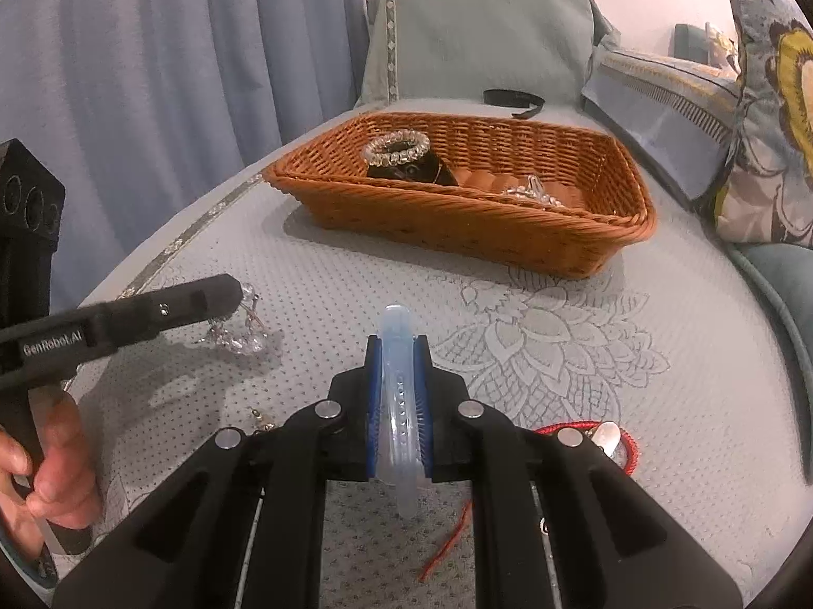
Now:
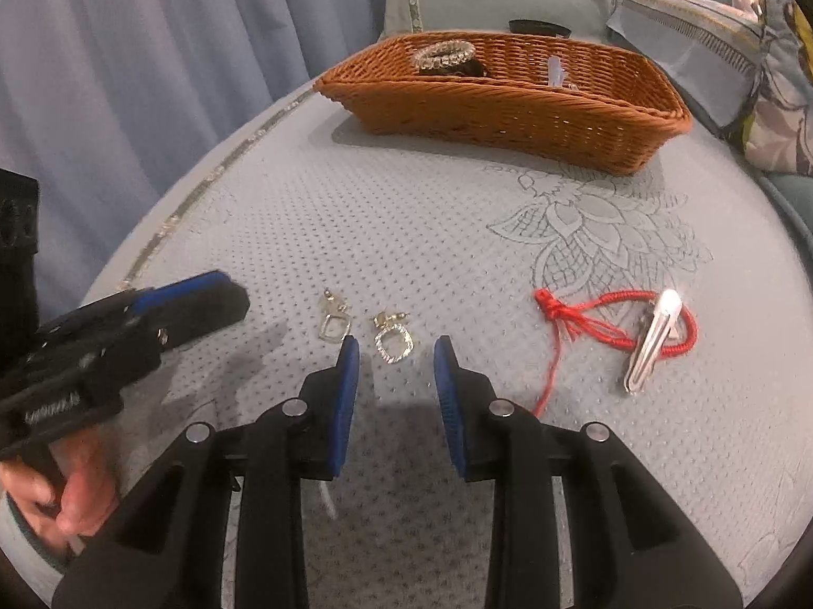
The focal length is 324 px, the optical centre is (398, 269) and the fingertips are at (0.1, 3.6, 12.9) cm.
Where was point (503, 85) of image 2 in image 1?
[450, 194]
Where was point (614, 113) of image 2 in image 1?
[566, 226]
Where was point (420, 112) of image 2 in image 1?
[366, 214]
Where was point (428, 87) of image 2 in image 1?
[372, 193]
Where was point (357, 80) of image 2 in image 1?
[307, 175]
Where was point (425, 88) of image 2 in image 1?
[369, 193]
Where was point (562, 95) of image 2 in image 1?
[511, 206]
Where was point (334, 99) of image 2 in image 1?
[283, 191]
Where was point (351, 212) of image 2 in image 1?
[288, 320]
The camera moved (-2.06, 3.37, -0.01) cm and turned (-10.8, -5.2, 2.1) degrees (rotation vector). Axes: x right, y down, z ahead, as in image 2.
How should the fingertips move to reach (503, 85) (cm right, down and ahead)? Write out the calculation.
Same point in image 1: (450, 194)
Lens distortion: too large to triangulate
Depth ≈ 16.3 cm
Right of the camera ≈ 6.3 cm
Down from the camera ≈ -11.0 cm
From the fingertips = (right, down, depth) - fingertips = (6.3, -11.0, 16.3) - (0.1, 3.6, 12.9) = (6.2, -14.6, 3.4) cm
Between the fingers? no
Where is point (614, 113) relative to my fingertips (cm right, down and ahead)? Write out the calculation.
Same point in image 1: (566, 226)
Lens distortion: too large to triangulate
Depth ≈ 13.2 cm
Right of the camera ≈ 11.8 cm
Down from the camera ≈ -8.5 cm
From the fingertips = (right, down, depth) - fingertips = (11.8, -8.5, 13.2) - (0.1, 3.6, 12.9) = (11.7, -12.1, 0.3) cm
Between the fingers? no
